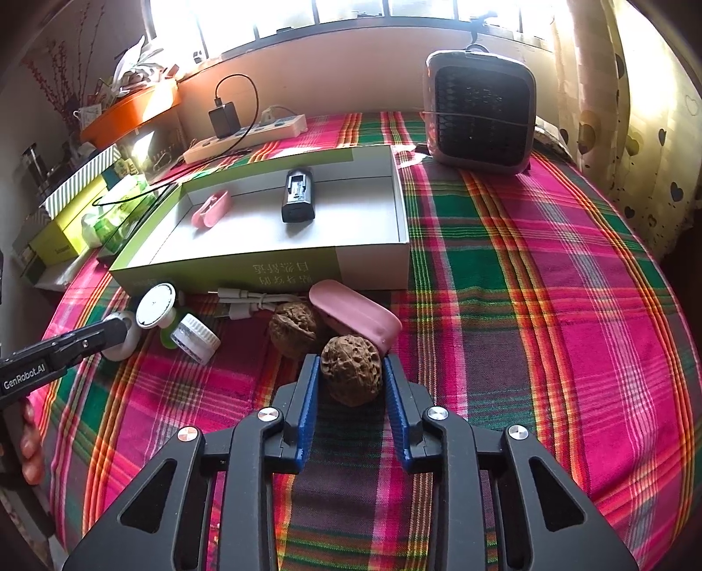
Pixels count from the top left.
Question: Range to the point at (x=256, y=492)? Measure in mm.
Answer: ~48 millimeters

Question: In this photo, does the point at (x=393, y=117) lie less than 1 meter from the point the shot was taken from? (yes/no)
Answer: Yes

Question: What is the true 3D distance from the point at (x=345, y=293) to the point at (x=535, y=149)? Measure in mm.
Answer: ~402 millimeters

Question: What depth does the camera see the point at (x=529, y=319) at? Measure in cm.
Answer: ~13.2 centimeters

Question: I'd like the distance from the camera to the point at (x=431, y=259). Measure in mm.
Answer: ~171 millimeters

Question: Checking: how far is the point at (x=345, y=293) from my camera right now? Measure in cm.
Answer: ~13.2 centimeters

